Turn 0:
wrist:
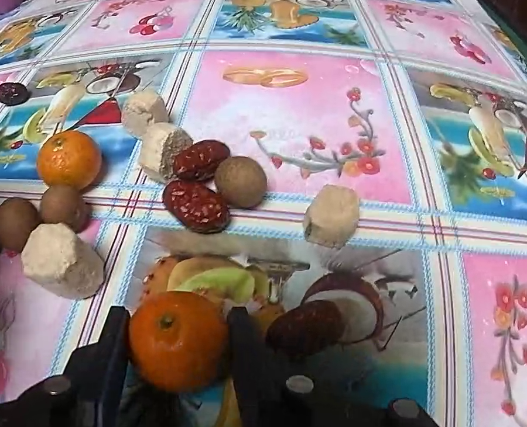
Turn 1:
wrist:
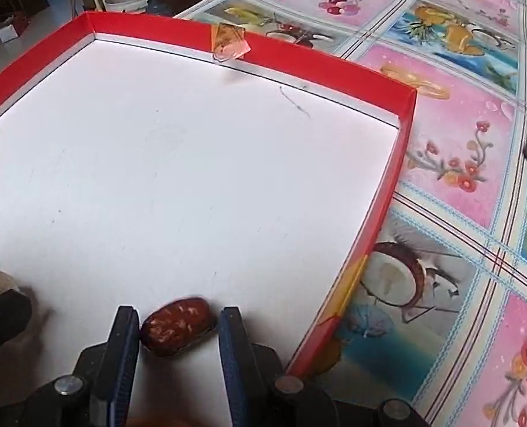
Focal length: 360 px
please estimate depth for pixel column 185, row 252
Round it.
6 inches
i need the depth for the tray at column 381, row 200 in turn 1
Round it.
6 inches
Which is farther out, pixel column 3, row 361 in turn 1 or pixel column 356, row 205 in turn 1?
pixel column 356, row 205 in turn 1
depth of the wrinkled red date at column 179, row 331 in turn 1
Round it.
5 inches
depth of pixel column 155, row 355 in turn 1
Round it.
5 inches
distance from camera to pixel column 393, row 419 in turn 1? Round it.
3 inches
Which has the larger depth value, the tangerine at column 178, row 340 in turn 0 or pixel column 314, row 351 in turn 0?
pixel column 314, row 351 in turn 0
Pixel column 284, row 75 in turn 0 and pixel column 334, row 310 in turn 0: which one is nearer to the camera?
pixel column 334, row 310 in turn 0
